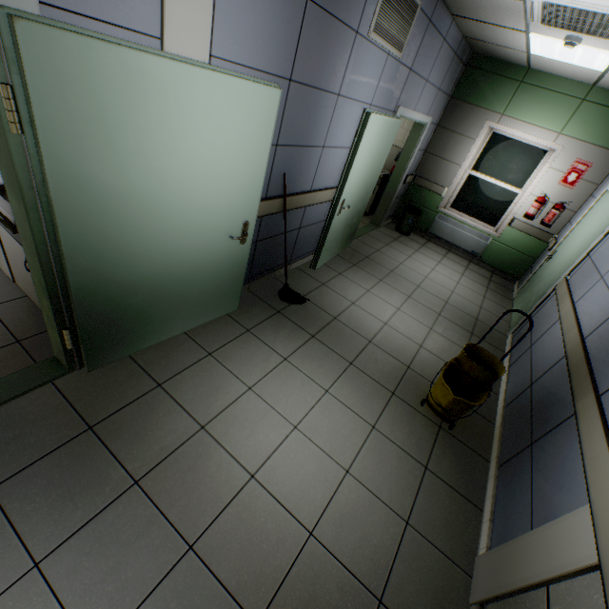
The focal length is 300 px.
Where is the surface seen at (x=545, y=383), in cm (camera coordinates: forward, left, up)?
(271, -215, -70)

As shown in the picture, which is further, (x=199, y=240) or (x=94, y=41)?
(x=199, y=240)

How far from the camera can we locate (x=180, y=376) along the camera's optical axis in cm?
250

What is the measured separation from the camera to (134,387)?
2314 mm

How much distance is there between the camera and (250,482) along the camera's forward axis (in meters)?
2.03

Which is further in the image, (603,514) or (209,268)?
(209,268)

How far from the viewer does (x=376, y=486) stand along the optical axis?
88.4 inches

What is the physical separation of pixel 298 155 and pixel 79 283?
2.24 meters

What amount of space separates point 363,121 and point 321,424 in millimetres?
3135

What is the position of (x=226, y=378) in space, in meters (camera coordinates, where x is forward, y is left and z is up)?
(2.61, 0.67, -0.63)

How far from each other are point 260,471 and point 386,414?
1.27m

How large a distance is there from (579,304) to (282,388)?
121 inches

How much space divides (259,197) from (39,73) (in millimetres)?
1498

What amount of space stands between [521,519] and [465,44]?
659 centimetres

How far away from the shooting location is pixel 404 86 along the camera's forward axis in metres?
4.09

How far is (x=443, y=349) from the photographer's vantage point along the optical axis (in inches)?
151

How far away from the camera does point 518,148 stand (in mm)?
5742

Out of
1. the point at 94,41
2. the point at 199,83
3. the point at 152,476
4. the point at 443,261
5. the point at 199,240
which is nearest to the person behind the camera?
the point at 94,41

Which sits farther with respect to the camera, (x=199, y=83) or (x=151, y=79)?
(x=199, y=83)

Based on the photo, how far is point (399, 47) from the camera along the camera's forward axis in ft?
11.3

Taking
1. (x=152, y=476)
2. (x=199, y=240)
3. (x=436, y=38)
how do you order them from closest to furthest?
(x=152, y=476) < (x=199, y=240) < (x=436, y=38)

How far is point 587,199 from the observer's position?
5.33 m

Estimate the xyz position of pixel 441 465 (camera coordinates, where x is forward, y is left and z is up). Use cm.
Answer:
(254, -114, -134)
